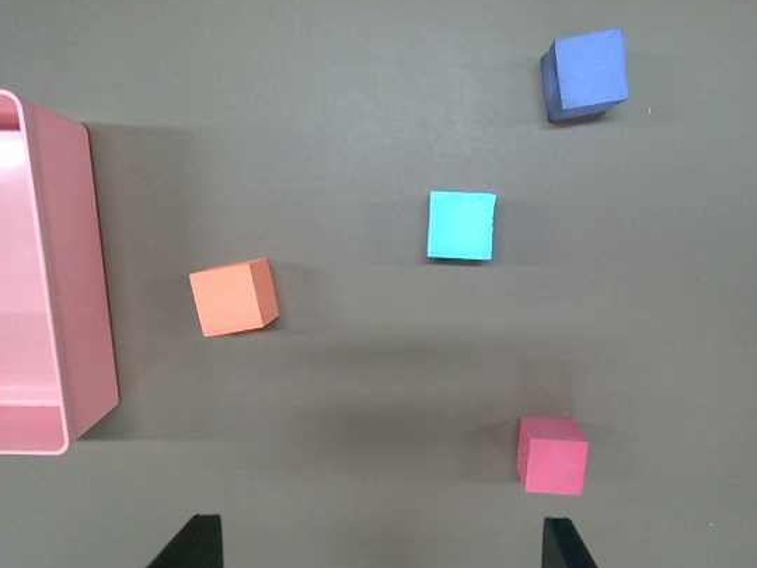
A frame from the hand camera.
end effector to the block at 585,66 axial (cm)	32.4
the block at 585,66 in-plane fingertip correction (cm)	right: 15.2; up: 25.7
